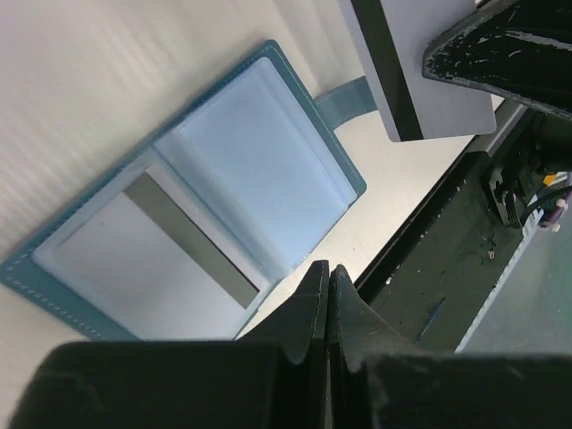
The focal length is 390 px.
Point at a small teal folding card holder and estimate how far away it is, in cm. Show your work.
Pixel: (172, 249)
Endpoints: (80, 331), (325, 122)
Span in pixels = √((325 - 80)² + (331 - 122)²) = 322 px
Physical span ≈ 15.7 cm
Depth = focal length · physical span / span in pixels = 390 · 15.7 / 322 = 19.0 cm
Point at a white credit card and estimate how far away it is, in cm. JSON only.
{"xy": [394, 19], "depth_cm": 15.9}
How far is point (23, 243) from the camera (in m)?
0.150
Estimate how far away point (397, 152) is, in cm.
27.3
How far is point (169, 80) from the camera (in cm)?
17.4
